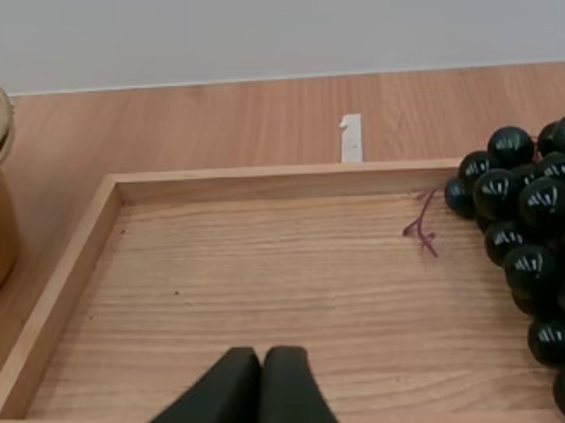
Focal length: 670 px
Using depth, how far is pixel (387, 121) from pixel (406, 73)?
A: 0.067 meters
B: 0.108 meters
A
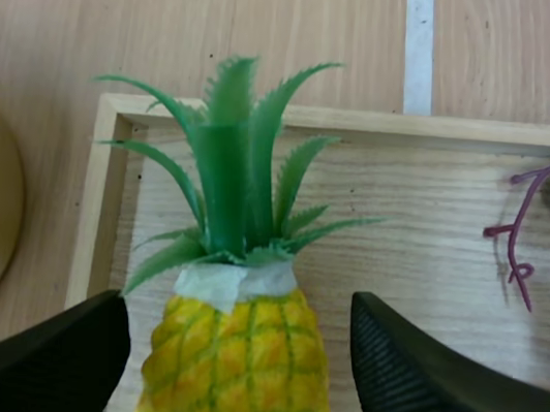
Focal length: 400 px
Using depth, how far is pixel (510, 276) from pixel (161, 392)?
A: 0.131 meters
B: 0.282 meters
A
